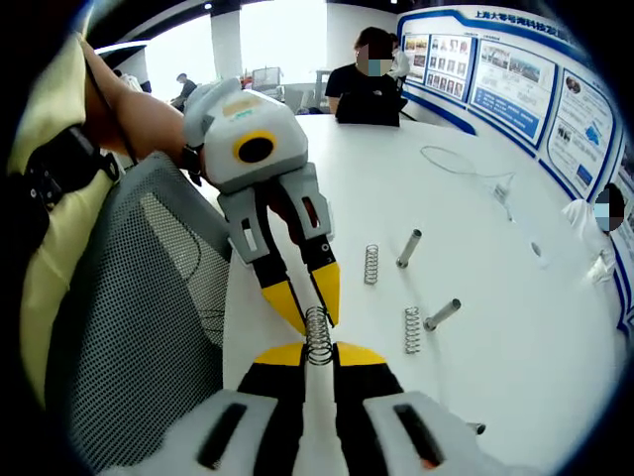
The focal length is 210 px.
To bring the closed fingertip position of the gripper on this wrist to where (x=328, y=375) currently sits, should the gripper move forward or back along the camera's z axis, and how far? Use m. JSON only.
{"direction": "forward", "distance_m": 0.048}

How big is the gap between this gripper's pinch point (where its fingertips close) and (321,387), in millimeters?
83

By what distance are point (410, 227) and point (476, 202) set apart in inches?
8.72

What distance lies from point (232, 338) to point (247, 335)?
0.02 meters

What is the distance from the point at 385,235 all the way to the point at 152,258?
0.30 metres

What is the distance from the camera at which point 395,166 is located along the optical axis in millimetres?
424

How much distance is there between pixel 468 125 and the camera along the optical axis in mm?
1893

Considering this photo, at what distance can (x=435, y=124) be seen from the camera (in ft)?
8.37

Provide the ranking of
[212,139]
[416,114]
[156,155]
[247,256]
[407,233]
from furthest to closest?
1. [416,114]
2. [407,233]
3. [156,155]
4. [247,256]
5. [212,139]

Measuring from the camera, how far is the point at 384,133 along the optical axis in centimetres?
56.5

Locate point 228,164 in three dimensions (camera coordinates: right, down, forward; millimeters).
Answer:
(-60, -52, 120)

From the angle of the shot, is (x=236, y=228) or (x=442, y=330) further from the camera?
(x=442, y=330)

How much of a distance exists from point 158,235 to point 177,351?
0.13m

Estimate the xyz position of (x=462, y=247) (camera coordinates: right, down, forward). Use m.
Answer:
(0.224, 0.004, 0.276)

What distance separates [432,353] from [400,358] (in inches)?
1.53

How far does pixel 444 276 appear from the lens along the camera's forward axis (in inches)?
9.62

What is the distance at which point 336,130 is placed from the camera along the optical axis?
21.95 inches

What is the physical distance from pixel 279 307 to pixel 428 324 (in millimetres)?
164

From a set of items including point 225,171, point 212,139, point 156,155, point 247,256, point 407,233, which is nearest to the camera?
point 212,139

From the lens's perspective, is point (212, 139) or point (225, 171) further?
point (225, 171)

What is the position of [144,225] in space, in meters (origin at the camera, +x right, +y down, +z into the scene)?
(-0.195, -0.021, 0.169)

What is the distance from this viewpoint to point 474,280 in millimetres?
238

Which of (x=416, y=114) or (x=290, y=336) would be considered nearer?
(x=290, y=336)

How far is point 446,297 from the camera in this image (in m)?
0.22

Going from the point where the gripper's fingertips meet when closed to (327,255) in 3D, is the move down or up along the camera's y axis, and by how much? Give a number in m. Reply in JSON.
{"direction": "up", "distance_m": 0.054}

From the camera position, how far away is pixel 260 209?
16.9 cm

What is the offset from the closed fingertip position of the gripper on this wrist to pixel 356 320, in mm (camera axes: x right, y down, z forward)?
(34, 19, 85)
